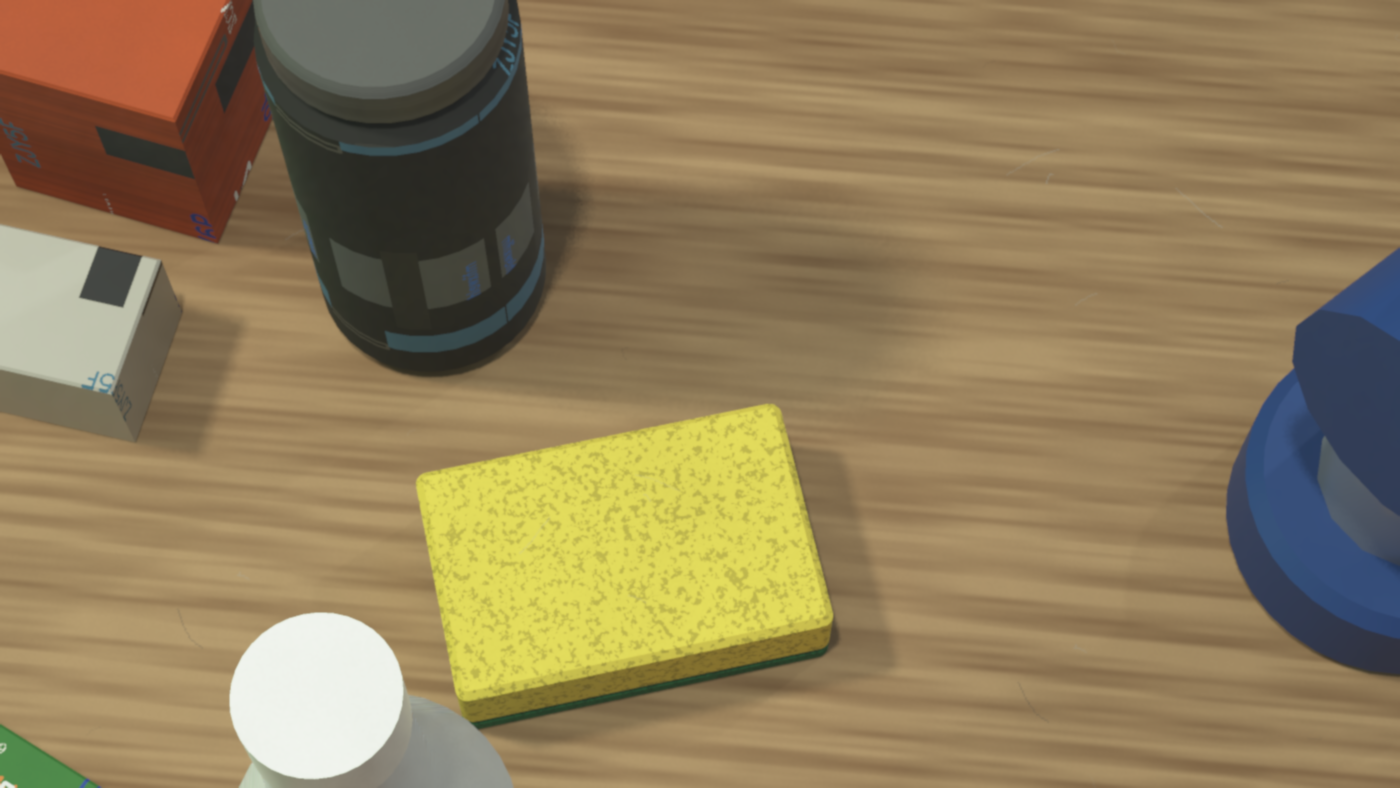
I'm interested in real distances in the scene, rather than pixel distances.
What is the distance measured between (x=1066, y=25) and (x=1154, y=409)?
0.415 ft

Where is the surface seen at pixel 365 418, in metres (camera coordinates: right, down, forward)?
(-0.093, 0.007, 0.726)

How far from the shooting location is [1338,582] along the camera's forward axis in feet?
2.200

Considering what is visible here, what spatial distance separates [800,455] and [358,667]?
11.14 inches

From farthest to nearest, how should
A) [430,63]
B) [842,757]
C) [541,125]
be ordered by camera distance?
[541,125] → [842,757] → [430,63]

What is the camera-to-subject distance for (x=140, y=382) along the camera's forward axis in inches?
28.12

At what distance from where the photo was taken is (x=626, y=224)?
2.464 ft

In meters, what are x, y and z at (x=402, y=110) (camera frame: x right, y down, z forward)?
(-0.069, -0.065, 0.601)

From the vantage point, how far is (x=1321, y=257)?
0.748m

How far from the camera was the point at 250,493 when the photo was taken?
716 mm

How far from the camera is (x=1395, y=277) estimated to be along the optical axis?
0.588 metres

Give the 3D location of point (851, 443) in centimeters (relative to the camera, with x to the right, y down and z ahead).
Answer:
(4.2, 1.4, 72.4)

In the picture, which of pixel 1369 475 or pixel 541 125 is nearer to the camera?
pixel 1369 475

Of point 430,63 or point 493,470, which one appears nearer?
point 430,63

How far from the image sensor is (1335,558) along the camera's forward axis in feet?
2.209

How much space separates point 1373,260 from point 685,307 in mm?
198

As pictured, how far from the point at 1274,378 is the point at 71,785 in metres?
0.344

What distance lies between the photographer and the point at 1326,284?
74.5 centimetres

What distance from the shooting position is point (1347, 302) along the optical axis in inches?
23.20

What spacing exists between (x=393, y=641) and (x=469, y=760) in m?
0.180

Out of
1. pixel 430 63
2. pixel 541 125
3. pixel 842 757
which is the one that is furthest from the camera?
pixel 541 125

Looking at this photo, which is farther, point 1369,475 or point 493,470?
point 493,470

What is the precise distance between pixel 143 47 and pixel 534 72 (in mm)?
127
